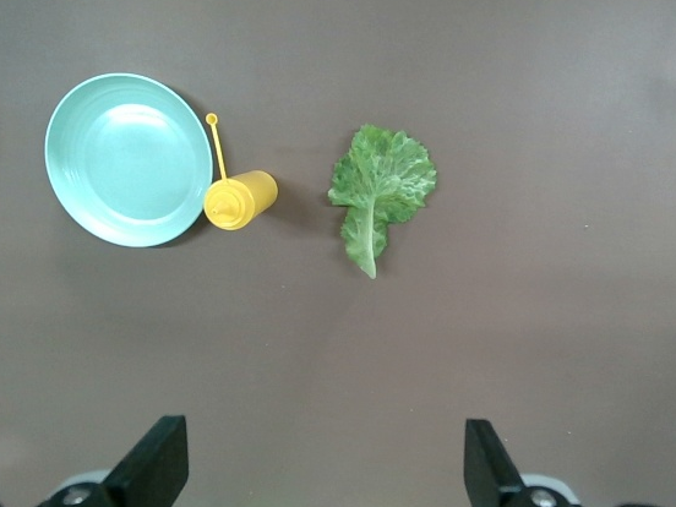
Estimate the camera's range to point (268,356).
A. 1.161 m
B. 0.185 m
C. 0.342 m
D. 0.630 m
D
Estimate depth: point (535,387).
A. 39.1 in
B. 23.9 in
B
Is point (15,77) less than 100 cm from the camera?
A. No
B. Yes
B
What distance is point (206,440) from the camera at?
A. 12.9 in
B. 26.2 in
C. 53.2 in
B
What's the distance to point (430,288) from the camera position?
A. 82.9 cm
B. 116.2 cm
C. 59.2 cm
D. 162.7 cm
C
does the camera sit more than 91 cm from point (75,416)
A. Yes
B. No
B
